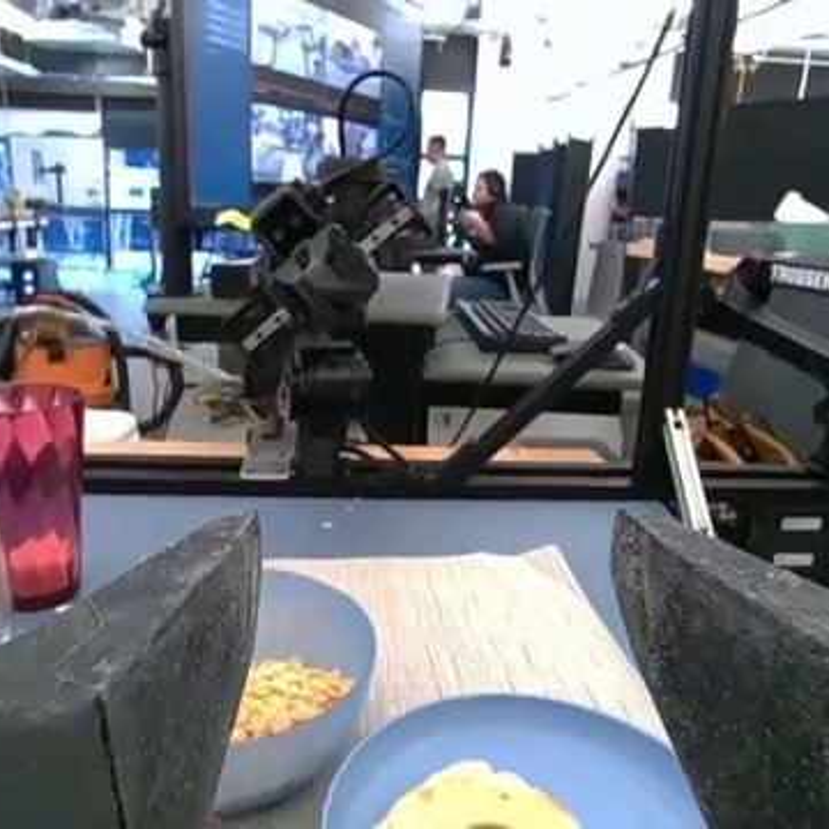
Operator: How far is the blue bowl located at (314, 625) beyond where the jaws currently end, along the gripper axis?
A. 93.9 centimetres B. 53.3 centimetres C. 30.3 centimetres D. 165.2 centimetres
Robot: C.
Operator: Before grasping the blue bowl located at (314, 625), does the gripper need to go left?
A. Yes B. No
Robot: A.
